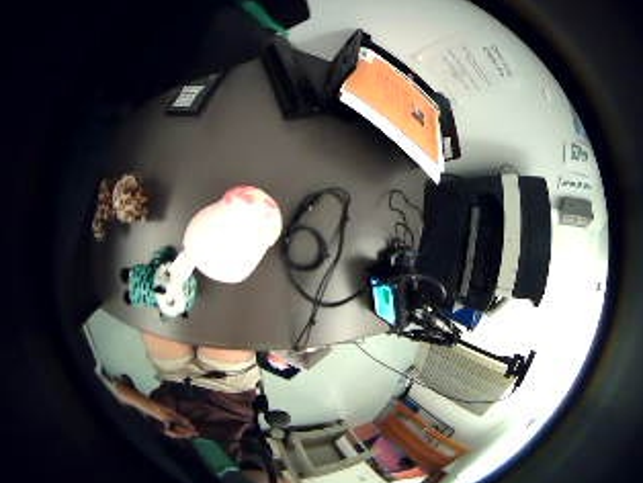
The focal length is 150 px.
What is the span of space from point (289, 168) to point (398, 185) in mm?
287

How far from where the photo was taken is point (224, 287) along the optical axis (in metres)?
0.248

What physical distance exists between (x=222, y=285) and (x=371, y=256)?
322 mm

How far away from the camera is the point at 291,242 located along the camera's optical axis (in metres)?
0.285

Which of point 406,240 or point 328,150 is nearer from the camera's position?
point 328,150

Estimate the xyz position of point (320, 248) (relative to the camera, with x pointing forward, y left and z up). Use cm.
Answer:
(30.2, 0.2, -1.4)

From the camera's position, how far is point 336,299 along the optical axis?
0.336 metres

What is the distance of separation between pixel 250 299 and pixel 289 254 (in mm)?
114

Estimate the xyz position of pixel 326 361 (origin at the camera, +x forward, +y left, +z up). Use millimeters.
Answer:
(1239, -37, -1135)

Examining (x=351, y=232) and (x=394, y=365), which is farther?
(x=394, y=365)

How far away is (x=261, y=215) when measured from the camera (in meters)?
0.177

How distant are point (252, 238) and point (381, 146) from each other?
1.251 feet

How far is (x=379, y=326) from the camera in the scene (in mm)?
397

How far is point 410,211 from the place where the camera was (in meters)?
0.400

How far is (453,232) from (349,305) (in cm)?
51.7

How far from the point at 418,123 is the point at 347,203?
264 mm

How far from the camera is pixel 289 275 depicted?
0.272 metres

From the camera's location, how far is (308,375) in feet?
3.934

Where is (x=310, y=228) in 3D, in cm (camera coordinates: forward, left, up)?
(28.6, 2.1, 2.5)

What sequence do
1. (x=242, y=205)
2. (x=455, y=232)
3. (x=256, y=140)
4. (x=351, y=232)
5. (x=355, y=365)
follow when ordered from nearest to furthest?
(x=242, y=205), (x=256, y=140), (x=351, y=232), (x=455, y=232), (x=355, y=365)

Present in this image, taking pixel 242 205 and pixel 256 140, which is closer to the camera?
pixel 242 205

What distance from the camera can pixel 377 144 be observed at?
13.32 inches

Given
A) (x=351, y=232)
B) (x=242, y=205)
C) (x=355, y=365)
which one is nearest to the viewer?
(x=242, y=205)
